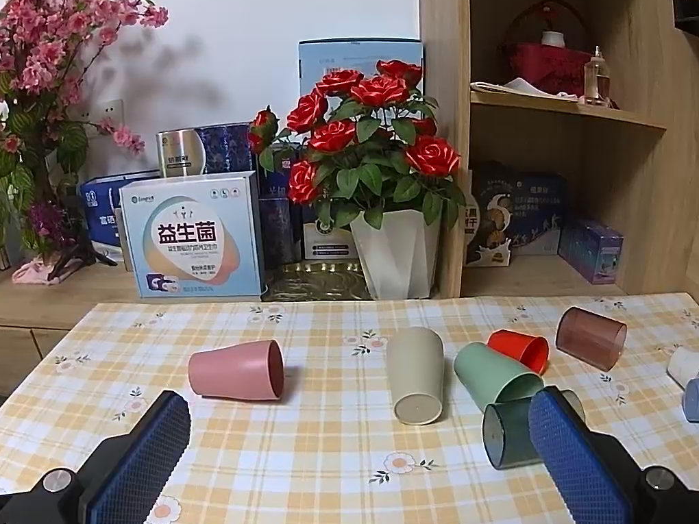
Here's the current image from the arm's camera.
How broad is the beige cup at [414, 351]? Tell me briefly. Answer: About 0.062m, judging by the image.
I'm wondering how far the beige cup at [414, 351] is from the teal cup at [487, 372]. Answer in a sentence. Answer: I'd say 0.086m.
Find which of the beige cup at [414, 351] and the white pot at [399, 252] lies farther from the camera. Answer in a sentence. Answer: That would be the white pot.
distance camera the teal cup at [487, 372]
Answer in a sentence. Answer: The camera is 0.436m from the teal cup at [487, 372].
